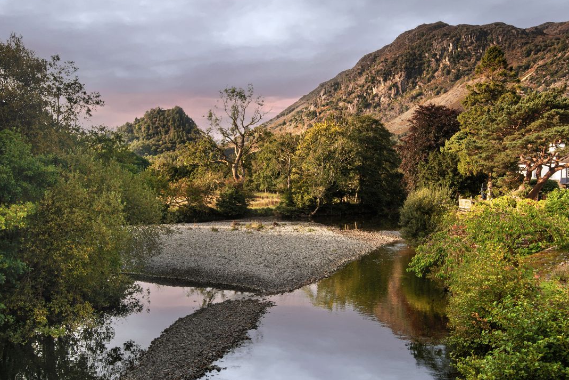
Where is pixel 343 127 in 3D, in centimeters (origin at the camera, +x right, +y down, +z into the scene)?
(927, -973, 6678)

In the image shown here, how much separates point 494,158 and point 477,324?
32.8m

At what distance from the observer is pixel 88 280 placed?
59.7 ft

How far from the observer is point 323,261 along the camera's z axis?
33185 millimetres

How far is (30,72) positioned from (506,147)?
39.4m

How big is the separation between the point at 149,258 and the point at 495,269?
25.1m

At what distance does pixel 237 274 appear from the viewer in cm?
2845

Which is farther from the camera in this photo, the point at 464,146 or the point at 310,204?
the point at 310,204

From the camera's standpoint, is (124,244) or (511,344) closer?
(511,344)

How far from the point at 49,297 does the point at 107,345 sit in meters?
4.43

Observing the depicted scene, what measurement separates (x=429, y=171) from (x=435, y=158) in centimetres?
199

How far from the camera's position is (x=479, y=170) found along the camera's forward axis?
4519 cm

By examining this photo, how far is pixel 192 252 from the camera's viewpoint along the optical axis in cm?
3436

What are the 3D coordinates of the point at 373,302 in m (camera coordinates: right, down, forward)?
(5.01, 6.33, 23.02)

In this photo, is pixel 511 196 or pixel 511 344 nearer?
pixel 511 344

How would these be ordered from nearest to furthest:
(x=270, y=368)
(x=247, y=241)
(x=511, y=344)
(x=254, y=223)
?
(x=511, y=344)
(x=270, y=368)
(x=247, y=241)
(x=254, y=223)

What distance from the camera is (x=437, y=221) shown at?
33.4m

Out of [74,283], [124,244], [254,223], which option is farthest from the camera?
[254,223]

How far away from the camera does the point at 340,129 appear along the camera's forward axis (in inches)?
2535

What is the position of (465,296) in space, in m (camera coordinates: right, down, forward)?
(5.79, 3.40, 13.16)

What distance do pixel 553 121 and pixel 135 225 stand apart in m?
35.6

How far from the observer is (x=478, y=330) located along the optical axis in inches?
518

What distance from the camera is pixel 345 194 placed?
2597 inches
